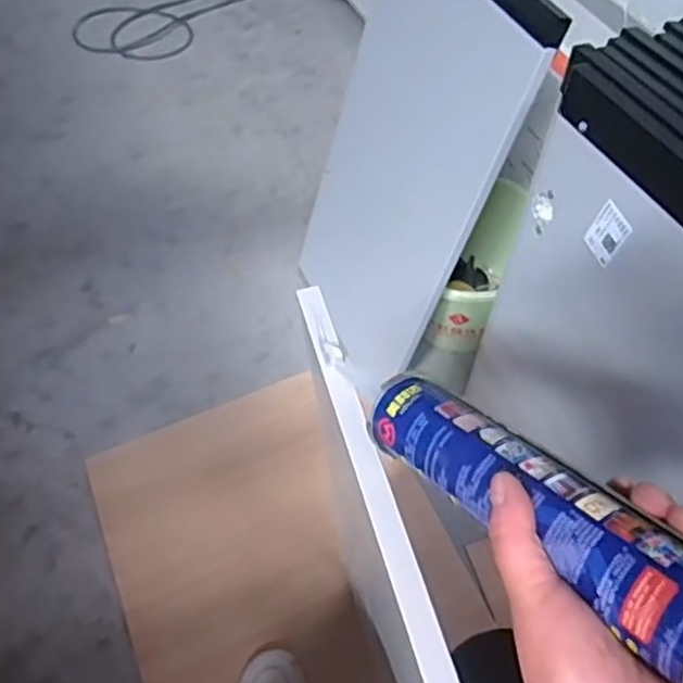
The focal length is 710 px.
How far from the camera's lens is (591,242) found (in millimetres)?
710

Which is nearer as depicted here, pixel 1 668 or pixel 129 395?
pixel 1 668

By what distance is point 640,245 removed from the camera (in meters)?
0.647

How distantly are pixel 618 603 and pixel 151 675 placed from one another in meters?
0.936

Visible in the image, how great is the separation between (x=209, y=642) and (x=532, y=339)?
64.5 cm

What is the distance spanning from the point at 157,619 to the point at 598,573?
37.01 inches

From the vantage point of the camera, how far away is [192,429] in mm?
1182

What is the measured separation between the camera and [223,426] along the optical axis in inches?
46.43

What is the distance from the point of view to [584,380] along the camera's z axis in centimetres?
78.3

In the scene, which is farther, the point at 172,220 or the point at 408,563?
the point at 172,220

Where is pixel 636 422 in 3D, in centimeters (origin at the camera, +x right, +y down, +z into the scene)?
(30.9, 8.5, 72.2)

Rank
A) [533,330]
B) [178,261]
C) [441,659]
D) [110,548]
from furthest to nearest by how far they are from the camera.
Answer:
1. [178,261]
2. [110,548]
3. [533,330]
4. [441,659]

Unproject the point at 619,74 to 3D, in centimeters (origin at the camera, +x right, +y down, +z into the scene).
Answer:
(26.5, -25.5, 66.4)

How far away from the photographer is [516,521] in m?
0.300

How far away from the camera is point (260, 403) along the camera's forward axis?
1.178 metres

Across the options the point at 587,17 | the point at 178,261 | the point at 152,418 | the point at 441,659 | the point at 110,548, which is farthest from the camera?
the point at 178,261

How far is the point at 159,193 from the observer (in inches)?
67.58

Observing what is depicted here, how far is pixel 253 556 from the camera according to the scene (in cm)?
110.7

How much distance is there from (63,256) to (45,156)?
1.306 ft

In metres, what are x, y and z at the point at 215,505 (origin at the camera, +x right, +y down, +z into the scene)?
(-0.196, 0.258, 1.142)

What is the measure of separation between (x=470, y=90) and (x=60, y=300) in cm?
96.3

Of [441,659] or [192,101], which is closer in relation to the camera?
[441,659]

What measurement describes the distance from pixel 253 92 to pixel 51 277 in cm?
76.6
